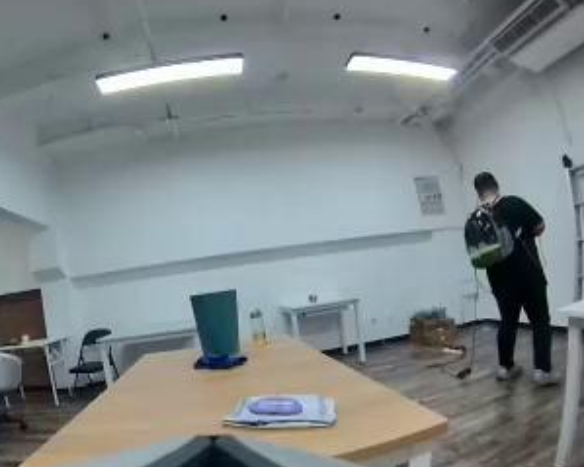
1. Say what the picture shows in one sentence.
A wooden table with a dark green container, a bottle and a white and purple pack stands in a white-walled room, where a person wearing a backpack faces away from the camera.
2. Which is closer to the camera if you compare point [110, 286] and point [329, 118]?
point [110, 286]
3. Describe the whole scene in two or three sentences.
A light wooden table fills the foreground, holding a white and purple soft pack, a dark green container by a dark blue cloth, and a bottle. Behind it are white tables, a black chair and a cardboard box on a dark wood-look floor. On the right, a person in black clothes with a backpack stands facing away, under a white ceiling with two lights on.
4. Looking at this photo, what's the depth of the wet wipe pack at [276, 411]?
roughly 0.52 metres
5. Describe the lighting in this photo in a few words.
Bright, from ceiling light panels
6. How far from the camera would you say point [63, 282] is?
roughly 2.74 metres
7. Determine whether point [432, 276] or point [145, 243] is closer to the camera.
point [145, 243]
